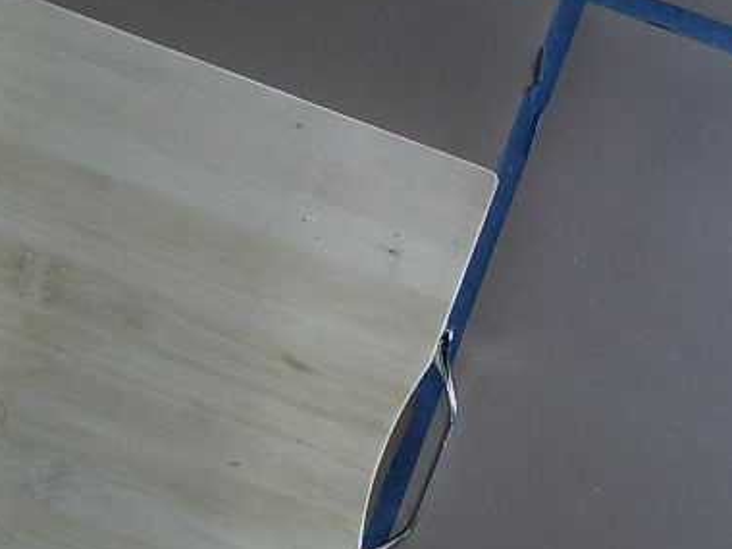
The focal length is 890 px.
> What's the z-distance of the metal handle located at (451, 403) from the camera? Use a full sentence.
The camera's distance to the metal handle located at (451, 403) comes out to 368 mm.
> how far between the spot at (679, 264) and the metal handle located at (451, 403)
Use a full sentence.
The distance from the spot at (679, 264) to the metal handle located at (451, 403) is 110 mm.
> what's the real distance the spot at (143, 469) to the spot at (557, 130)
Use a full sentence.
In the real scene, the spot at (143, 469) and the spot at (557, 130) are separated by 218 mm, point to point.
